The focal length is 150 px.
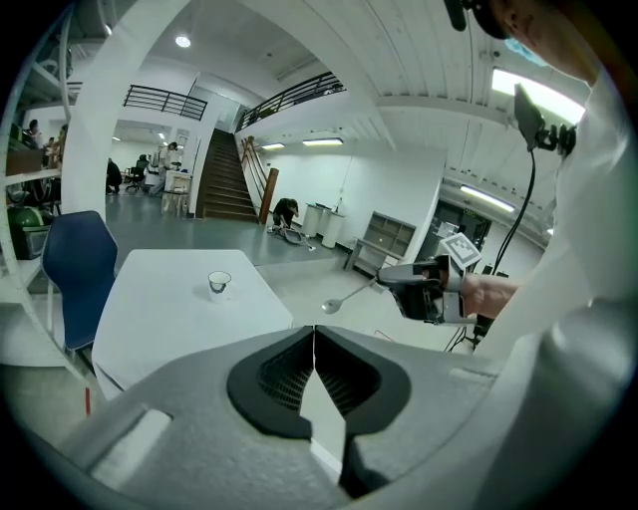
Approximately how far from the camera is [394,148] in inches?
101.76

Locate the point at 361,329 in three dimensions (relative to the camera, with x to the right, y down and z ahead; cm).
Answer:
(49.2, 86.3, 160.3)

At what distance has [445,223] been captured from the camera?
170.80 inches

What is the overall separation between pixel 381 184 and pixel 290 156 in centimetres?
331.4

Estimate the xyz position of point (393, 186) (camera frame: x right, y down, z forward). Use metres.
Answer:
(1.547, -1.413, 2.796)

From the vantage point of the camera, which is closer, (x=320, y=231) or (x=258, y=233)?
(x=258, y=233)

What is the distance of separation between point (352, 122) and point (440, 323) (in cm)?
364.2

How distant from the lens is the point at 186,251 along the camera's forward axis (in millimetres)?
644

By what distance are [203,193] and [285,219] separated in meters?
1.769

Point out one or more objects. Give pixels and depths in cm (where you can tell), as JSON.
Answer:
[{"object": "spoon", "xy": [330, 306]}, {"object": "small cup", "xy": [219, 283], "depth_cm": 43.6}]

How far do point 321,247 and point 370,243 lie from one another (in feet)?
3.303

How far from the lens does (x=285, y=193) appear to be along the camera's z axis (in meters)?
4.644

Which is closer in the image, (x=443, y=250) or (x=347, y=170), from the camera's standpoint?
(x=443, y=250)

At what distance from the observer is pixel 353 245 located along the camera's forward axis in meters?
3.288

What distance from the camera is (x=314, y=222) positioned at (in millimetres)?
3670

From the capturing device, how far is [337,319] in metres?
1.654

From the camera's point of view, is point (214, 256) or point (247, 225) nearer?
point (214, 256)

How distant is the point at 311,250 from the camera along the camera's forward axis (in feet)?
8.964
